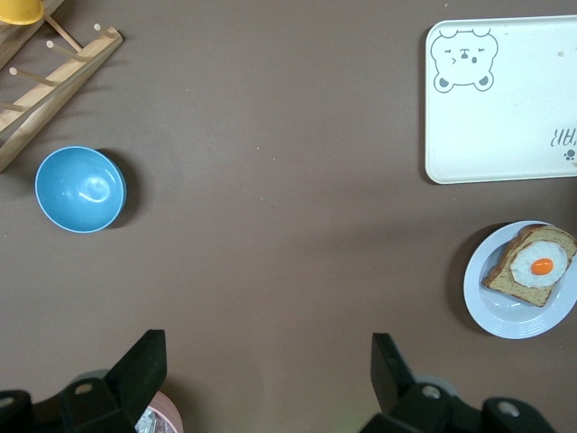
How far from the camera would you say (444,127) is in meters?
0.601

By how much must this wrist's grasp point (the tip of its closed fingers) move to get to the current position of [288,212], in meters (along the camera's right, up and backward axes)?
(0.006, 0.077, -0.450)

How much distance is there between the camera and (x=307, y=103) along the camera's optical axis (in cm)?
58.7

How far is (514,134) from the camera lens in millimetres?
609

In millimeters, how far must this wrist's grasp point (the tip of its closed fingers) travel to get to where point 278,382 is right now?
556

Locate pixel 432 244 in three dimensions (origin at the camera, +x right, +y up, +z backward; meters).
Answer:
(0.257, -0.044, -0.635)

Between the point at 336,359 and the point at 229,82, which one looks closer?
the point at 229,82

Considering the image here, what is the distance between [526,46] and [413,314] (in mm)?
504

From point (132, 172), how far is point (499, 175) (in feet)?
2.108

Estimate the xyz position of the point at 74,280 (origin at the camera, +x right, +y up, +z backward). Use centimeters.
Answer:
(-38.5, -10.7, -61.4)

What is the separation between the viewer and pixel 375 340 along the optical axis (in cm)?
14.6

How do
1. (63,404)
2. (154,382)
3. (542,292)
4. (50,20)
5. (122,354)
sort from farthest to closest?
(122,354) > (542,292) > (50,20) > (154,382) > (63,404)

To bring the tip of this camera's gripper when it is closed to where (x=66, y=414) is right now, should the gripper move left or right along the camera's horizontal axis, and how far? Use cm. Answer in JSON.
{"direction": "left", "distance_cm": 5.2}

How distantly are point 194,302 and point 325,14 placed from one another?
54.0 cm

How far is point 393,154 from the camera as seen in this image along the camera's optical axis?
0.607m

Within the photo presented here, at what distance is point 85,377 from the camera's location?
0.112 meters

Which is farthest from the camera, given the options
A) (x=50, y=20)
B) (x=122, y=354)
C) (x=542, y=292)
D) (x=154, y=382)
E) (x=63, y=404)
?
(x=122, y=354)

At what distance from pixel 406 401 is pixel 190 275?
563 millimetres

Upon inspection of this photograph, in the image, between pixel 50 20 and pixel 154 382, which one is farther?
pixel 50 20

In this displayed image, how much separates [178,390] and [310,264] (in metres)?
0.347

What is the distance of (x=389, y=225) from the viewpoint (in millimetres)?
626

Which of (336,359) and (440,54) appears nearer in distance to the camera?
(440,54)

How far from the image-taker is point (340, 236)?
0.625m

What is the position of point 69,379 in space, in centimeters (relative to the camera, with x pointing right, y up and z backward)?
(-41.1, -29.4, -64.2)

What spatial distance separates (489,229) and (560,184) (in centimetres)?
15.0

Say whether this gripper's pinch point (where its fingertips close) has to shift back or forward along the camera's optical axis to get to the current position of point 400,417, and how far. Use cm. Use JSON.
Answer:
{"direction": "back", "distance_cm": 7.0}

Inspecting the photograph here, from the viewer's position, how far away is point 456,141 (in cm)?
60.6
